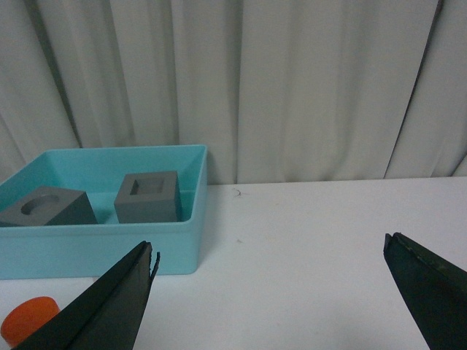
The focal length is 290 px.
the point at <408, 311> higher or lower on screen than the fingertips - Lower.
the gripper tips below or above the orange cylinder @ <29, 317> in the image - Above.
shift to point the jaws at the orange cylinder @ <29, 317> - 20.9 centimeters left, then 18.9 centimeters down.
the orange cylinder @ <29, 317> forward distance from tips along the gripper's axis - 9.9 centimeters.
